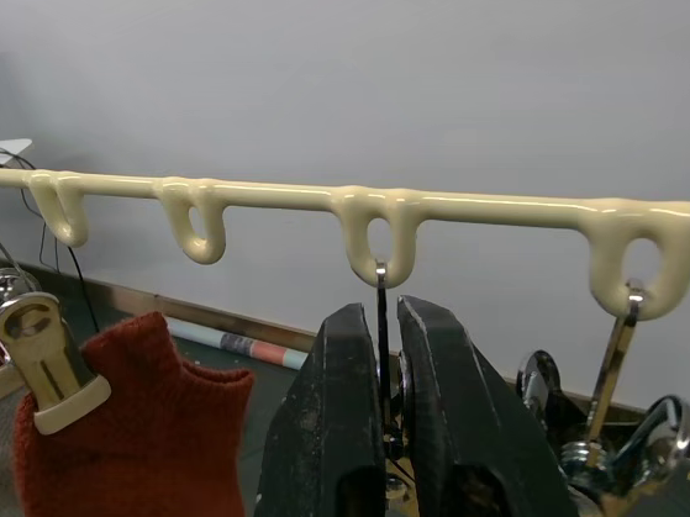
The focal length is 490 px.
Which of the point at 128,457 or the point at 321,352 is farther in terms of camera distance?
the point at 128,457

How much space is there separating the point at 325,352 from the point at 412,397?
0.02m

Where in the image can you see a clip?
(380,343)

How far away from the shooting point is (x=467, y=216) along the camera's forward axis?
105mm

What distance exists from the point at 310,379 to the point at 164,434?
0.253 feet

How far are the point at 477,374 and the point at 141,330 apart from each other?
8.7 centimetres

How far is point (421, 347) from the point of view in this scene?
3.11 inches

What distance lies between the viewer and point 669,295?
3.97 inches

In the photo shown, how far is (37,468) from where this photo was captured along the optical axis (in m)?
0.11

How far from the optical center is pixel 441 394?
2.64 inches

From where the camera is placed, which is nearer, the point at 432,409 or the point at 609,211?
the point at 432,409

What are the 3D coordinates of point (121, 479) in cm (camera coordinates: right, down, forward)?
(-5.9, 5.8, 12.3)

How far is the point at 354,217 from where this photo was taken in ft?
0.35

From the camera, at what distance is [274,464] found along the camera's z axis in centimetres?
6.2

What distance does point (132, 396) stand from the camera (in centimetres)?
12.1

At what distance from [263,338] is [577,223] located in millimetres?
1157

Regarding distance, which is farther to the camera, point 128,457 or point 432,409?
point 128,457

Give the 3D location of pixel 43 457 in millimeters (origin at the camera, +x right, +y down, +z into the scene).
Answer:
(-71, 47, 110)
